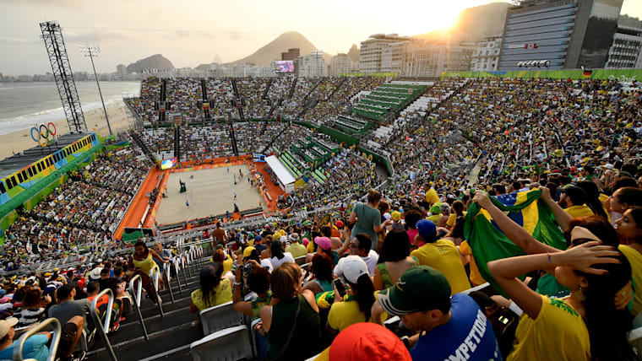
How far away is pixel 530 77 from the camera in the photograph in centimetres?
2583

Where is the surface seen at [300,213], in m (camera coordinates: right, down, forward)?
(-1.29, 2.08, 17.31)

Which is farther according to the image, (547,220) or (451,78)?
(451,78)

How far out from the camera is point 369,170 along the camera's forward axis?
82.9 ft

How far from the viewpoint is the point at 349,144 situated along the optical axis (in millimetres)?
32000

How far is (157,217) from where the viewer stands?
25047 millimetres

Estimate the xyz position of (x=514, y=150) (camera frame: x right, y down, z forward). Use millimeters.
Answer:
(11431, -1768, 16359)

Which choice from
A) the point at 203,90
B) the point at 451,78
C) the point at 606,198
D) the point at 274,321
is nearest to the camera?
the point at 274,321

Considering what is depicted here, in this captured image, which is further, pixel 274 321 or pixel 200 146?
pixel 200 146

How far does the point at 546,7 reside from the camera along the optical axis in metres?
65.2

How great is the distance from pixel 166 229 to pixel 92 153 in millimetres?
15444

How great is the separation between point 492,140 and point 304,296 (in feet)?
69.2

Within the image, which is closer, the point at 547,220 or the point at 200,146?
the point at 547,220

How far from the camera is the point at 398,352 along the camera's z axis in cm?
143

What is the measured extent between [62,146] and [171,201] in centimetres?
1057

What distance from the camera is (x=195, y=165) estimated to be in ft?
126

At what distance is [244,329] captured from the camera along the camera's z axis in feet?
10.3

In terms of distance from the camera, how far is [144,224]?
23672 millimetres

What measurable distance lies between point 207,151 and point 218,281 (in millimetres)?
40735

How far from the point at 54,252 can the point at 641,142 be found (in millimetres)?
29805

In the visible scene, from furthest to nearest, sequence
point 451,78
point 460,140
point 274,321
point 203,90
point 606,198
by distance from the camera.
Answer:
point 203,90 > point 451,78 > point 460,140 > point 606,198 > point 274,321

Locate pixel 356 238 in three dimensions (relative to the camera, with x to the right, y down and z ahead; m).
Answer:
(0.47, 0.78, 3.75)

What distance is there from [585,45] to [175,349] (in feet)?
302
